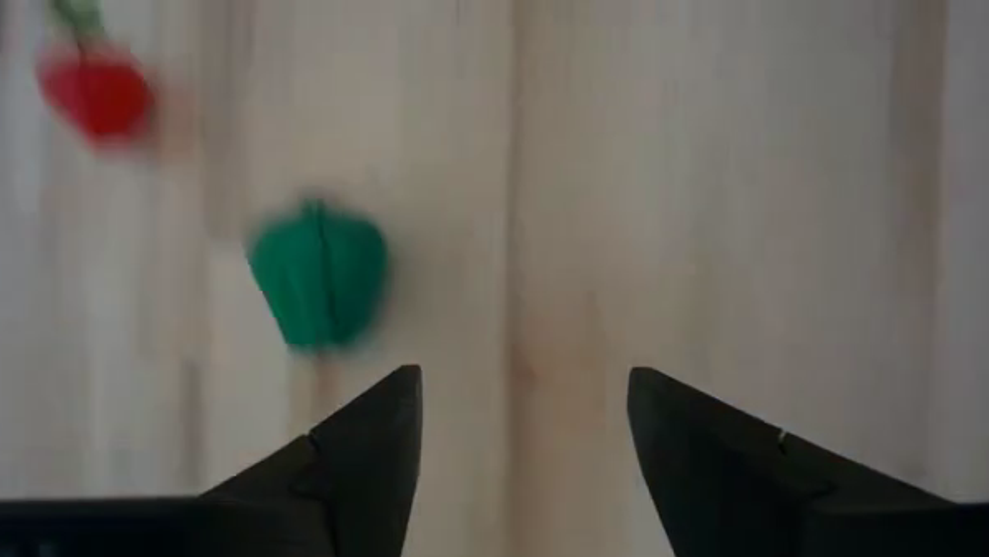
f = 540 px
fingertips to the red strawberry at (98,91) (mm) = 229
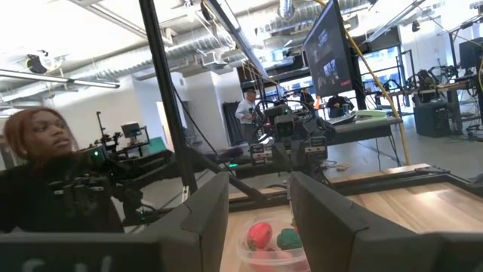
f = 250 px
fingertips to the produce at (259,238) (mm) = 416
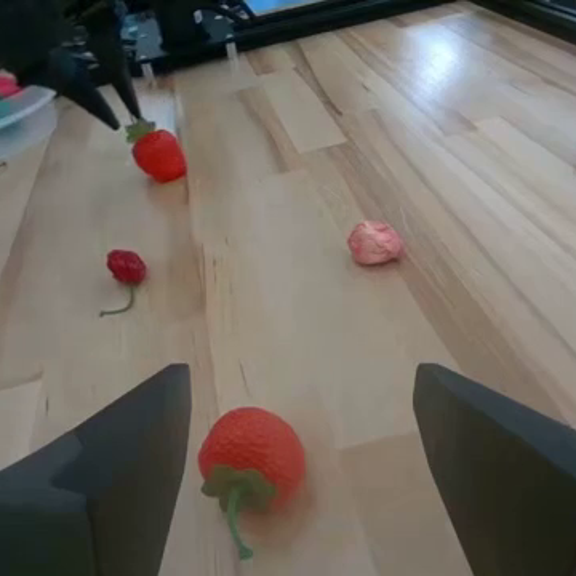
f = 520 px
fingertips to the stem at (108,312) (mm) = 225
